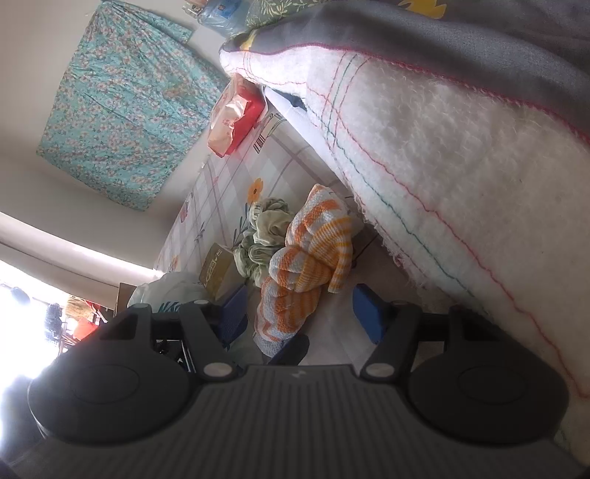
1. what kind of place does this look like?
a cluttered room in a home
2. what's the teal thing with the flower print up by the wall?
it's a piece of hanging fabric, probably a curtain.
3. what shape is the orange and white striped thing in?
it's a long, bunched-up shape that looks twisted or knotted in the middle.
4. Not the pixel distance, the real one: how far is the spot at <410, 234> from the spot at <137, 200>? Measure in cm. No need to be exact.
231
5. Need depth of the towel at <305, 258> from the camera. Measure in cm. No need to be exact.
17
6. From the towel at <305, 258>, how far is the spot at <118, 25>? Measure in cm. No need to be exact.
205
